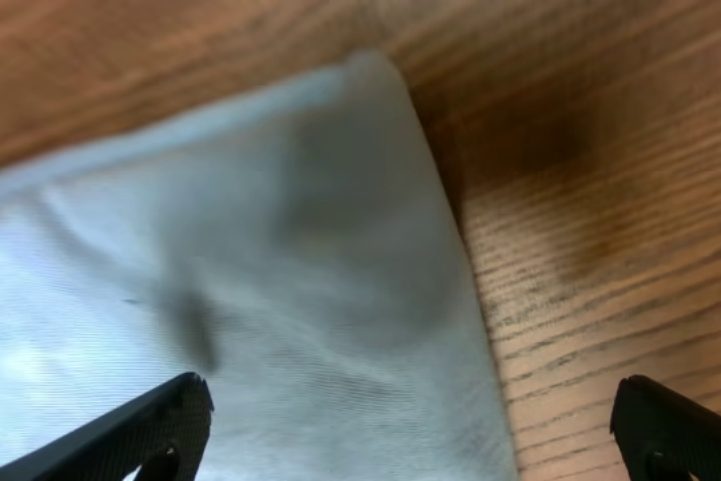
the cloth at (226, 246) distance (gripper tips): 6.4 cm
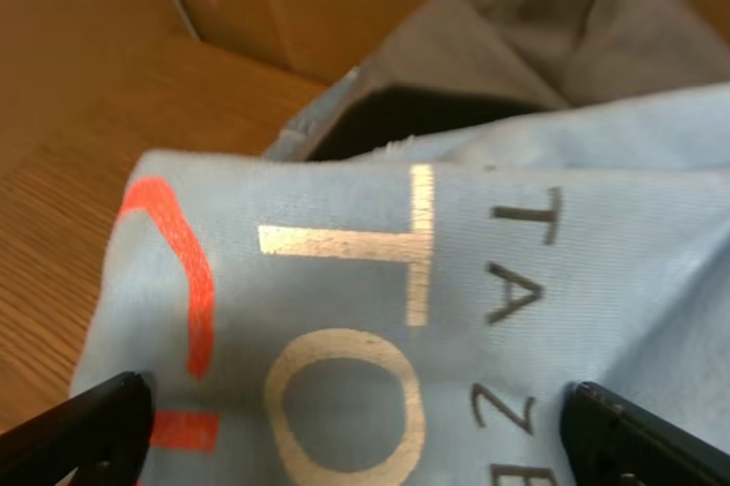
the cloth at (556, 54) distance (gripper tips): 14.5 cm
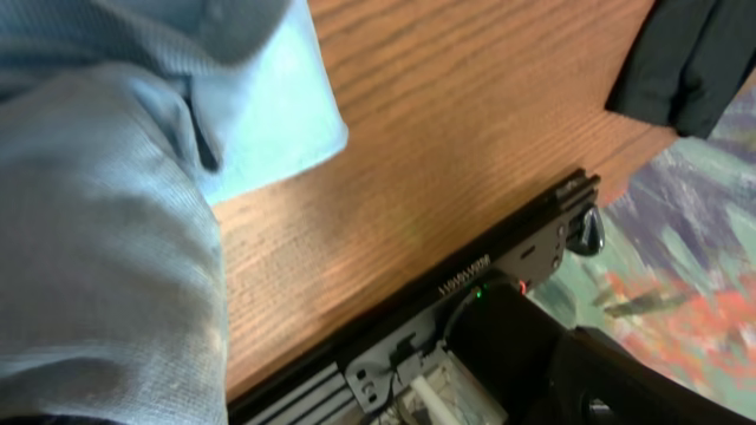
the cloth at (691, 59) distance (gripper tips): 36.6 cm
